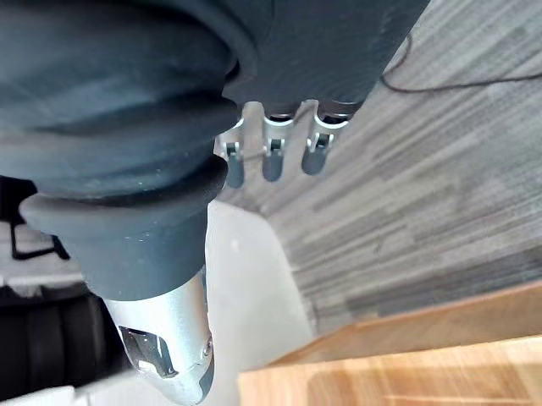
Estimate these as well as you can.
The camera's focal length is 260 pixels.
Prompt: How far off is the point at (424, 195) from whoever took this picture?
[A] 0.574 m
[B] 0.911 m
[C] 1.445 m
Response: A

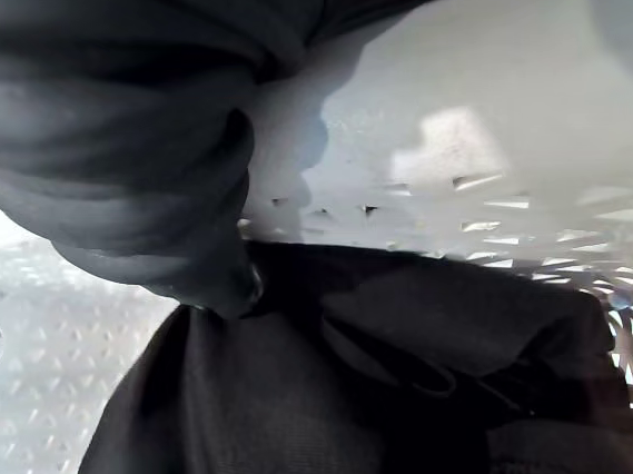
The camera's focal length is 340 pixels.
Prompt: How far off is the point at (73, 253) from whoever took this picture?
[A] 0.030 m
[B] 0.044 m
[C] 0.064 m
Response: C

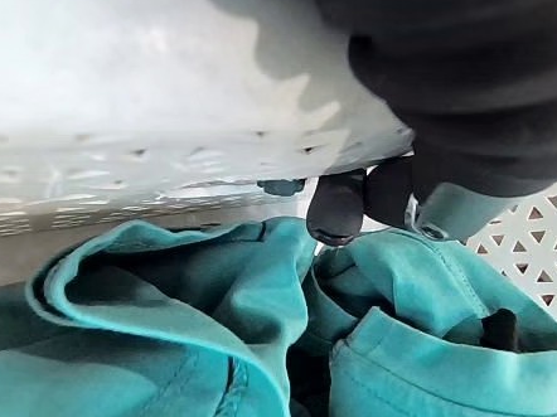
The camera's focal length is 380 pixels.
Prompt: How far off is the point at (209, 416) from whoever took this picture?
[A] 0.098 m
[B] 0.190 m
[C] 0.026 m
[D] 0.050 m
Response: A

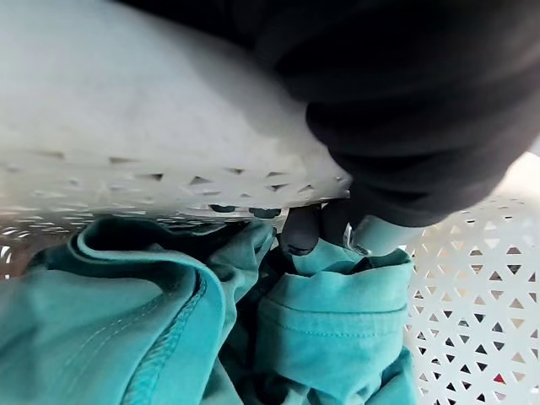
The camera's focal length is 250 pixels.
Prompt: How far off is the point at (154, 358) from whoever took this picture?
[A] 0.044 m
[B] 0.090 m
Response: B

